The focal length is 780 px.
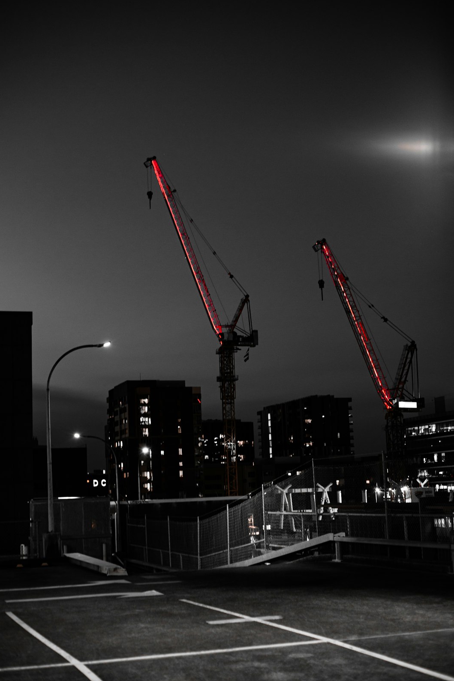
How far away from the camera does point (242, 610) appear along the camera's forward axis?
41.6ft

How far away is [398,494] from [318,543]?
40.9 metres

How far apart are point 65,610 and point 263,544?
15673 millimetres

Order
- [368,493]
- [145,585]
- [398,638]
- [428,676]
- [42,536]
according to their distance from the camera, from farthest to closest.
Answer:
[368,493], [42,536], [145,585], [398,638], [428,676]

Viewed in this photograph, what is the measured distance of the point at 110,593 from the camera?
1540 cm

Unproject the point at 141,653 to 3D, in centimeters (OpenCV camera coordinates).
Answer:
(-102, 375, 930)

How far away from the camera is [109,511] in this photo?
36.3 meters

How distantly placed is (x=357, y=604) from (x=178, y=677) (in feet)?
18.9

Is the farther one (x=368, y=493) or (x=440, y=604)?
(x=368, y=493)

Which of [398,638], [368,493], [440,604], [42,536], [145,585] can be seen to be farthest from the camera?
[368,493]

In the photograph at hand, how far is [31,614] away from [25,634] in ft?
6.50

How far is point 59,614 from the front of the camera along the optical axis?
1272 cm

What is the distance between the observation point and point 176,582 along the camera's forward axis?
17039 mm

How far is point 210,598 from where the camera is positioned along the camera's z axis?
1427 cm

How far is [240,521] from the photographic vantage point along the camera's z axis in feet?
103

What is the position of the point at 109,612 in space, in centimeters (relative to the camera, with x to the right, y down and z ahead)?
(-191, 446, 1272)

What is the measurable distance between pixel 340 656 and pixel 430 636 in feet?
5.77

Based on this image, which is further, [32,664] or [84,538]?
[84,538]

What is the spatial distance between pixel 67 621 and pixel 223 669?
4386 millimetres

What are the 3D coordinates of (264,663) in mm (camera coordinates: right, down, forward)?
(418, 3584, 8625)

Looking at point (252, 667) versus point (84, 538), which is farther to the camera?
point (84, 538)

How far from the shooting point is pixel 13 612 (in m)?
13.0

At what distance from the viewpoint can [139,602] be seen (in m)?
13.9
